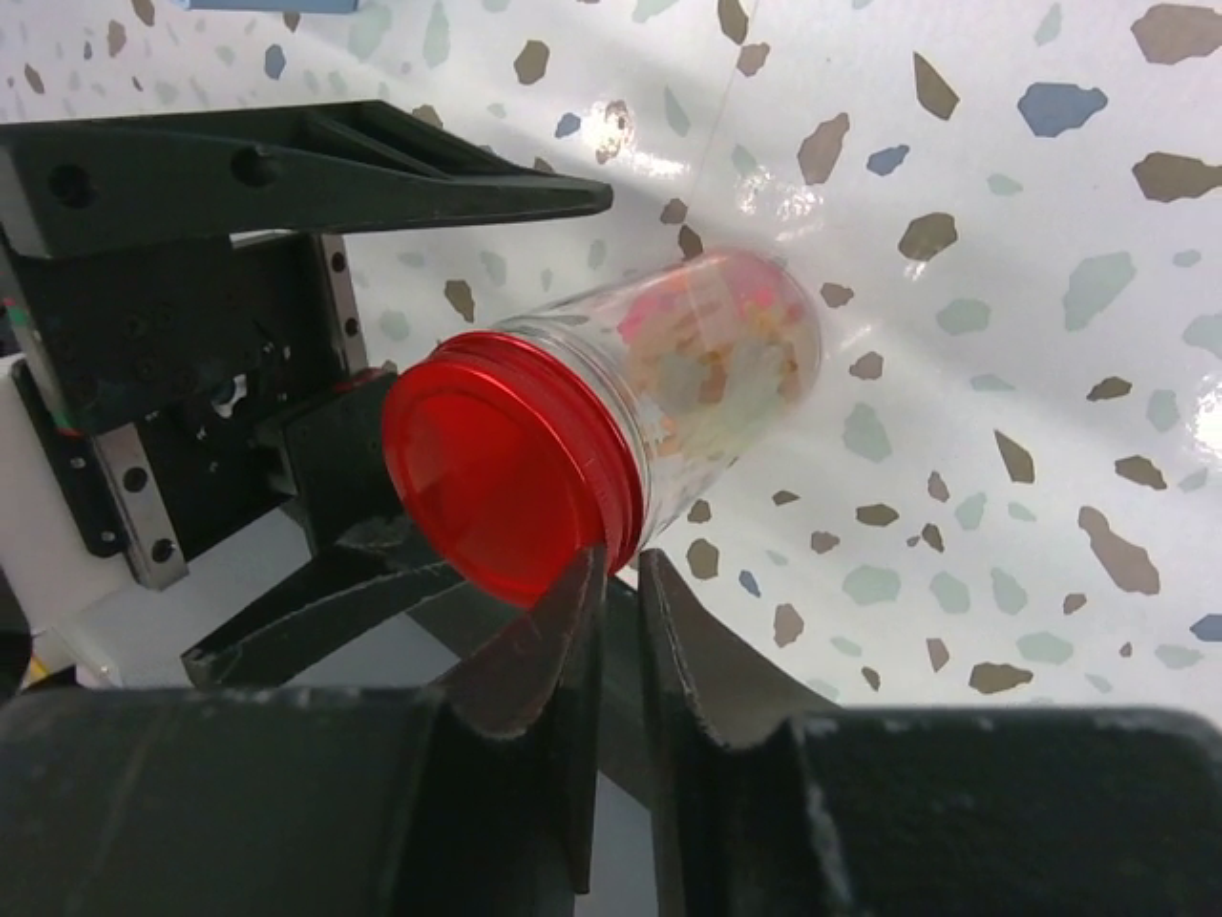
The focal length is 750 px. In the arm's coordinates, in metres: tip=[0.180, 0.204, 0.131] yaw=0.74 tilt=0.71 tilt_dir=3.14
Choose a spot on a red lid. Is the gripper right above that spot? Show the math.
Red lid: pixel (510, 467)
Going straight down, the gripper lands at: (659, 528)
Error right in the picture ≈ -0.023 m
Error up in the picture ≈ 0.016 m
Picture right, in the arm's axes = (cos(yaw), sin(yaw)) = (cos(0.74), sin(0.74)) = (0.738, 0.674)
Picture up, in the arm's axes = (-sin(yaw), cos(yaw)) = (-0.674, 0.738)
Move = error right × picture right + error up × picture up = -0.023 × (0.738, 0.674) + 0.016 × (-0.674, 0.738) = (-0.028, -0.004) m
Goal = tip + move = (0.180, 0.204) + (-0.028, -0.004) = (0.152, 0.200) m
Distance to move = √((-0.028)² + (-0.004)²) = 0.028 m
Lined up (within 0.02 m)? 0.028 ≥ 0.02, so no
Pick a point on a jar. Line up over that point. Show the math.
Jar: pixel (558, 430)
Going straight down, the gripper lands at: (659, 528)
Error right in the picture ≈ -0.011 m
Error up in the picture ≈ 0.026 m
Picture right, in the arm's axes = (cos(yaw), sin(yaw)) = (cos(0.74), sin(0.74)) = (0.738, 0.674)
Picture up, in the arm's axes = (-sin(yaw), cos(yaw)) = (-0.674, 0.738)
Move = error right × picture right + error up × picture up = -0.011 × (0.738, 0.674) + 0.026 × (-0.674, 0.738) = (-0.026, 0.012) m
Goal = tip + move = (0.180, 0.204) + (-0.026, 0.012) = (0.154, 0.216) m
Distance to move = √((-0.026)² + 0.012²) = 0.029 m
Lined up to begin with (within 0.02 m)? 0.029 ≥ 0.02, so no
